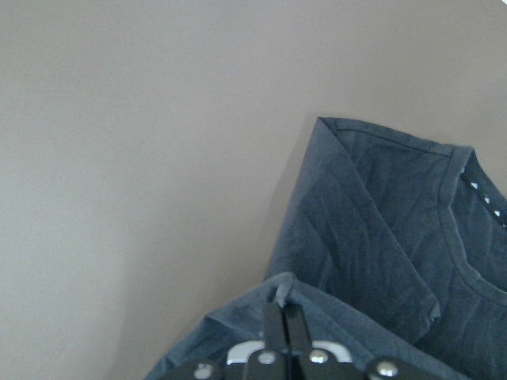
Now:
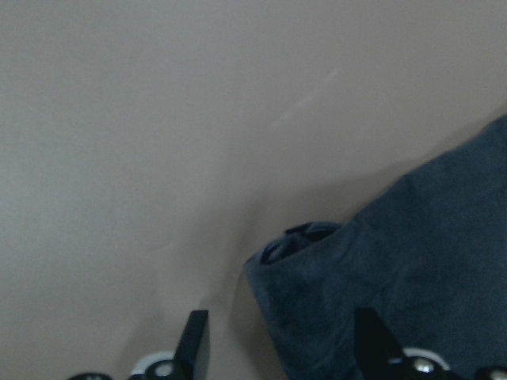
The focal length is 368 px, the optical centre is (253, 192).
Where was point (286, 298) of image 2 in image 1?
out of view
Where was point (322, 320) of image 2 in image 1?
out of view
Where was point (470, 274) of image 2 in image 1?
out of view
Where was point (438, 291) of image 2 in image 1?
out of view
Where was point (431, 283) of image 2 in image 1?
out of view
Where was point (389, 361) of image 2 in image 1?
on the gripper
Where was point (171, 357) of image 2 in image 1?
on the gripper
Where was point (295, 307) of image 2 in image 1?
out of view
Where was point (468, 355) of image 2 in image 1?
out of view
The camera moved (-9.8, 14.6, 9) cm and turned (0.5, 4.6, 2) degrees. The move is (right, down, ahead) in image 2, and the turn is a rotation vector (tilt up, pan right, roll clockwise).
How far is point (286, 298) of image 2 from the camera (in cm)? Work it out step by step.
Match in image 1: out of view, so can't triangulate
Depth: about 18.0 cm
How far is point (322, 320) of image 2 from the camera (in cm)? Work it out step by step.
Match in image 1: out of view, so can't triangulate
Depth: about 18.1 cm
